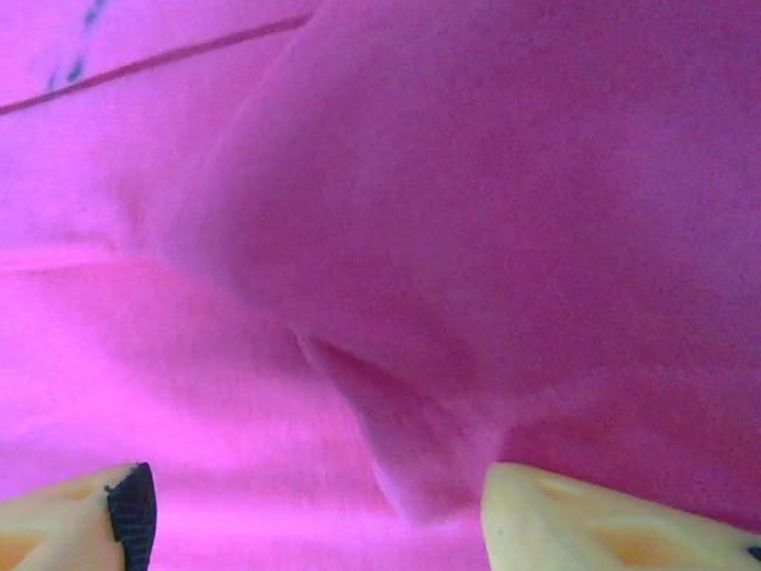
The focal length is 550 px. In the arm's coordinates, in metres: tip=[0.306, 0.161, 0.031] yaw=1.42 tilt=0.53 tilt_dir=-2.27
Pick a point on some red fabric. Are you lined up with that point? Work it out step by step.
Red fabric: at (420, 236)
Going straight down, the gripper lands at: (357, 446)
Gap right in the image ≈ 0.012 m
Gap up in the image ≈ 0.042 m
Image right, in the arm's axes = (cos(yaw), sin(yaw)) = (cos(1.42), sin(1.42)) = (0.150, 0.989)
Image up, in the arm's axes = (-sin(yaw), cos(yaw)) = (-0.989, 0.150)
Move = gap right × image right + gap up × image up = 0.012 × (0.150, 0.989) + 0.042 × (-0.989, 0.150) = (-0.040, 0.018) m
Goal = tip + move = (0.306, 0.161) + (-0.040, 0.018) = (0.266, 0.179) m
Distance to move = √((-0.040)² + 0.018²) = 0.044 m
Lined up (within 0.02 m)? 0.044 ≥ 0.02, so no
